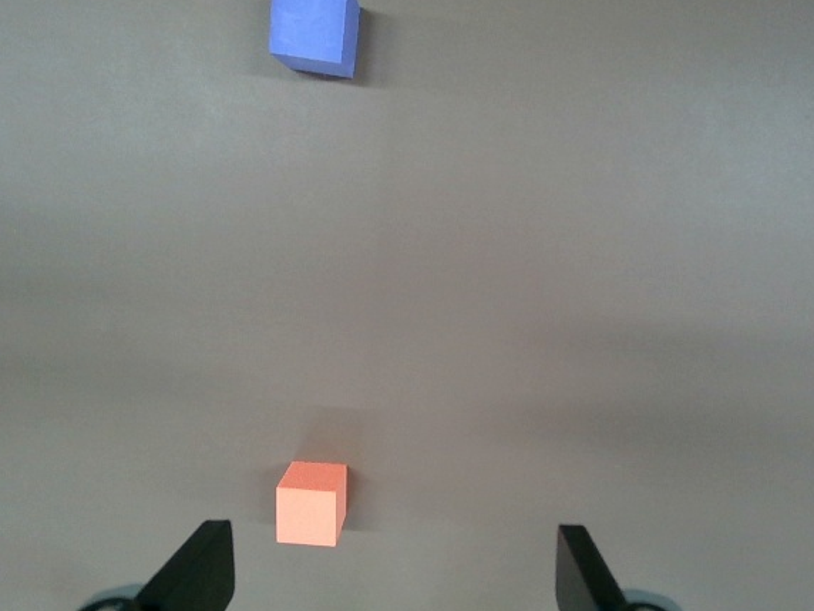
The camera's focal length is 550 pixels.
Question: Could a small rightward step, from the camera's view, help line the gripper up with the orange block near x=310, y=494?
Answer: No

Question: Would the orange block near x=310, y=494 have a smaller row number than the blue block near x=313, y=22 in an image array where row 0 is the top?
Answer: No

